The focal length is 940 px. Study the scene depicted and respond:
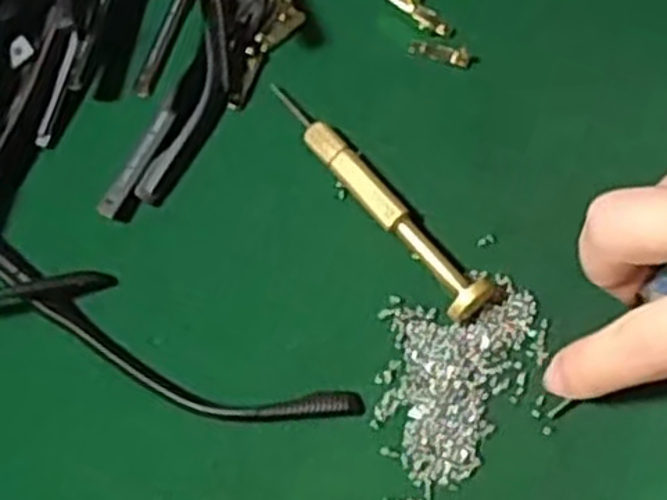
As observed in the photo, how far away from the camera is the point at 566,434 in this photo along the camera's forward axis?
0.26 m

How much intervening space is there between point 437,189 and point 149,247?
0.09 m

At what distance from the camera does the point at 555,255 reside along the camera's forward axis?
0.900 ft

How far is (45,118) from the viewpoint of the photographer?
0.29 metres

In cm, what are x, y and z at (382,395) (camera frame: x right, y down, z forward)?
(1.4, 4.1, 26.7)

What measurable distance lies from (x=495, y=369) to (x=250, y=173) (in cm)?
9.4

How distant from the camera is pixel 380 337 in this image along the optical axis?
27.3 centimetres

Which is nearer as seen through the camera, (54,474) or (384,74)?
(54,474)

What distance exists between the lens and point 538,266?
0.28 meters

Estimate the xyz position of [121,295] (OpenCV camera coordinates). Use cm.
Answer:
(-6.2, 1.3, 28.2)

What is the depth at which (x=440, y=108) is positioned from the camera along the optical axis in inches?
11.51

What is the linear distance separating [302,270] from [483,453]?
0.07m

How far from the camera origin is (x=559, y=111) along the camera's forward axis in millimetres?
289

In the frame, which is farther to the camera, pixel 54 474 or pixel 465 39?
pixel 465 39

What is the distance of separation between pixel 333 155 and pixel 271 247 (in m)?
0.03

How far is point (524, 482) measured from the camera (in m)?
0.26

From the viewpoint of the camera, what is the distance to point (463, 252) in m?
0.28

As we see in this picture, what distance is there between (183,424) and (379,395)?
0.06 meters

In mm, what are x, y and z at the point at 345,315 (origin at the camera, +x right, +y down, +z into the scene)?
(4, 19, 276)

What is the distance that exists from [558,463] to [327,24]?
0.15 m
